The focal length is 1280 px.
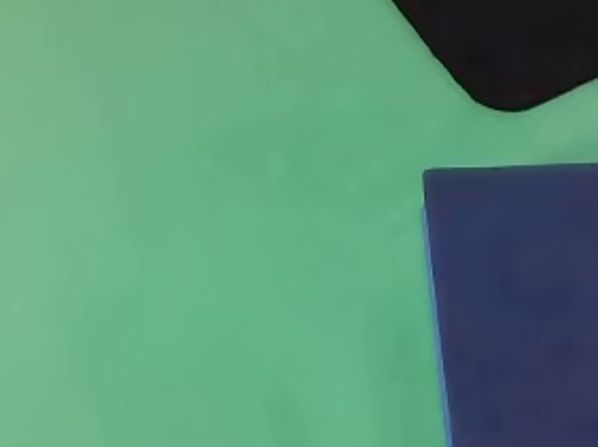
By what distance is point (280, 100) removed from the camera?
0.467 metres

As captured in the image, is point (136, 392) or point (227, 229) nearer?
point (136, 392)

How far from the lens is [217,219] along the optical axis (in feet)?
1.435

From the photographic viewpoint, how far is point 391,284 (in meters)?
0.419

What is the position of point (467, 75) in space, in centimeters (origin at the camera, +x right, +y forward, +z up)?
(6.1, 47.1, 5.4)

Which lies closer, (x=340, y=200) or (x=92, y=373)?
(x=92, y=373)

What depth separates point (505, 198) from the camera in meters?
0.421

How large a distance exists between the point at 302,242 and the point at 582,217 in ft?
0.302

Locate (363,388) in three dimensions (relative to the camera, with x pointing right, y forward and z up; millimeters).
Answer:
(20, 397, -51)

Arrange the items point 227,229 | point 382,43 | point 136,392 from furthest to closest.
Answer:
1. point 382,43
2. point 227,229
3. point 136,392

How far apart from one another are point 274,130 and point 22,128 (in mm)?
89

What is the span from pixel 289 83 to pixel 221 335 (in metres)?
0.108

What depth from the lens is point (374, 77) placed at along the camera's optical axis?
47.2cm

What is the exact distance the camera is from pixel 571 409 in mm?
377

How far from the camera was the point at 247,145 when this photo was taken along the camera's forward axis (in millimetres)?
455

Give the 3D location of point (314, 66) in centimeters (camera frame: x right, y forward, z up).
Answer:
(0.6, 47.6, 5.7)

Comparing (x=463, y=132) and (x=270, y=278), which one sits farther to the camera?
(x=463, y=132)

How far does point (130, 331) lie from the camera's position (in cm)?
41.2

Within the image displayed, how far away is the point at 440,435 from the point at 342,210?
90 mm

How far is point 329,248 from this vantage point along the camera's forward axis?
1.407 ft

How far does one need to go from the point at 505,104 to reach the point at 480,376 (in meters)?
0.120

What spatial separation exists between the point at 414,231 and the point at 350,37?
0.298 ft

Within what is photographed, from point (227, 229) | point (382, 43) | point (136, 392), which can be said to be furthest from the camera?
point (382, 43)
